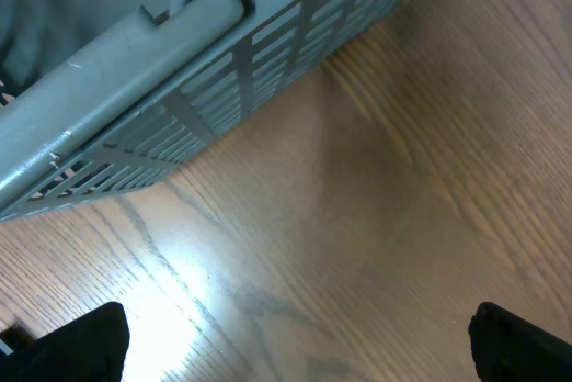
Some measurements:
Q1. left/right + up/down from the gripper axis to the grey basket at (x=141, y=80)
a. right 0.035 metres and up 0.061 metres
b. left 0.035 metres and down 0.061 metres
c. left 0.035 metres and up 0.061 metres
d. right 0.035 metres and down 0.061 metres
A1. c

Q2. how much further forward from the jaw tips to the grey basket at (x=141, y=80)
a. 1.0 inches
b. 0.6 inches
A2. b

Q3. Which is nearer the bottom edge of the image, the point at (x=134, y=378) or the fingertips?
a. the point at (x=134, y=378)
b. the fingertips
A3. a

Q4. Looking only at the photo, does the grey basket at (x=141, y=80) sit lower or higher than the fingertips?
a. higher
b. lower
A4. a

